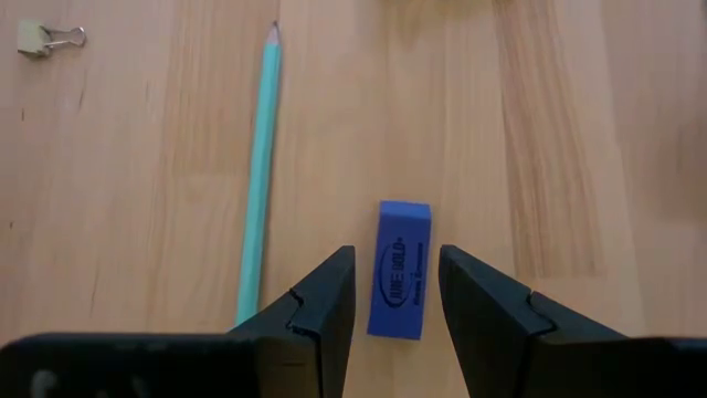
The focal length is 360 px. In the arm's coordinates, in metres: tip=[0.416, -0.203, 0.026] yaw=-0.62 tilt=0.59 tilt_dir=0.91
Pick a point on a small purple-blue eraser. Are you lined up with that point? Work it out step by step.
Small purple-blue eraser: pixel (400, 269)
Spot straight below the gripper: (382, 270)
Gap right in the image ~ 0.007 m
Gap up in the image ~ 0.000 m
Image right, in the arm's axes = (cos(yaw), sin(yaw)) = (cos(-0.62), sin(-0.62)) = (0.814, -0.581)
Image up, in the arm's axes = (-sin(yaw), cos(yaw)) = (0.581, 0.814)
Move = gap right * image right + gap up * image up = 0.007 * (0.814, -0.581) + 0.000 * (0.581, 0.814) = (0.006, -0.004) m
Goal = tip + move = (0.416, -0.203) + (0.006, -0.004) = (0.422, -0.207) m
Distance to move = sqrt(0.006**2 + (-0.004)**2) = 0.007 m
Lined up (within 0.02 m)? 0.007 < 0.02, so yes
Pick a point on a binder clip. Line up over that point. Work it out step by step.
Binder clip: pixel (40, 40)
Spot straight below the gripper: (382, 270)
Gap right in the image ~ -0.149 m
Gap up in the image ~ 0.100 m
Image right, in the arm's axes = (cos(yaw), sin(yaw)) = (cos(-0.62), sin(-0.62)) = (0.814, -0.581)
Image up, in the arm's axes = (-sin(yaw), cos(yaw)) = (0.581, 0.814)
Move = gap right * image right + gap up * image up = -0.149 * (0.814, -0.581) + 0.100 * (0.581, 0.814) = (-0.063, 0.168) m
Goal = tip + move = (0.416, -0.203) + (-0.063, 0.168) = (0.353, -0.035) m
Distance to move = sqrt((-0.063)**2 + 0.168**2) = 0.179 m
Lined up before moving (within 0.02 m)? 0.179 >= 0.02, so no
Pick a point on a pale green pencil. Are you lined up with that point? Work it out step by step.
Pale green pencil: pixel (260, 166)
Spot straight below the gripper: (382, 270)
Gap right in the image ~ -0.049 m
Gap up in the image ~ 0.043 m
Image right, in the arm's axes = (cos(yaw), sin(yaw)) = (cos(-0.62), sin(-0.62)) = (0.814, -0.581)
Image up, in the arm's axes = (-sin(yaw), cos(yaw)) = (0.581, 0.814)
Move = gap right * image right + gap up * image up = -0.049 * (0.814, -0.581) + 0.043 * (0.581, 0.814) = (-0.015, 0.063) m
Goal = tip + move = (0.416, -0.203) + (-0.015, 0.063) = (0.401, -0.140) m
Distance to move = sqrt((-0.015)**2 + 0.063**2) = 0.065 m
Lined up (within 0.02 m)? 0.065 >= 0.02, so no
